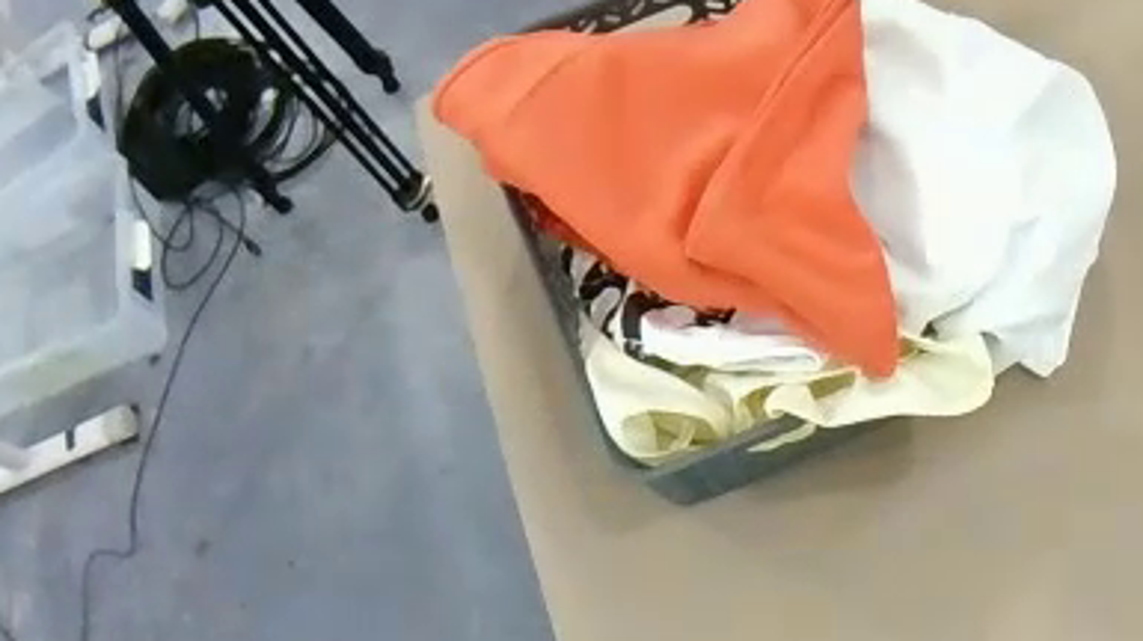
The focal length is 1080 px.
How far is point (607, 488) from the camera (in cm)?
68.3
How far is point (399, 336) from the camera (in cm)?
171.3
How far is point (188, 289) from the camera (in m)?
1.810
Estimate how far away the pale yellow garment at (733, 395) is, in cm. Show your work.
Actual size ≈ 19.9 cm
Endpoints: (593, 391), (985, 403)
Size in the image = √((985 - 593)² + (403 - 391)²) = 392 px
Distance from the camera = focal length · actual size / size in the image = 1080 · 19.9 / 392 = 54.8 cm
